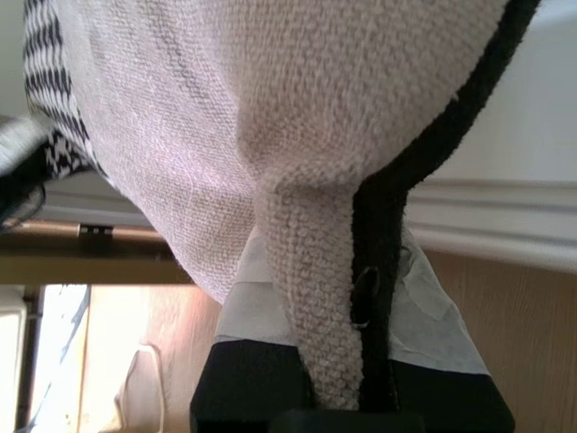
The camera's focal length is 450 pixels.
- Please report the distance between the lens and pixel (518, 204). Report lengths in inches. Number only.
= 20.3
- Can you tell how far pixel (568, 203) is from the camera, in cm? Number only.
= 47.4
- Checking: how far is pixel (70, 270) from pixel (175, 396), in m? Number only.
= 0.871
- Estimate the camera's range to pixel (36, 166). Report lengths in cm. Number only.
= 41.3
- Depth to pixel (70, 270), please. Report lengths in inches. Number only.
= 26.9
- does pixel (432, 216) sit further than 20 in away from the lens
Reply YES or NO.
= YES
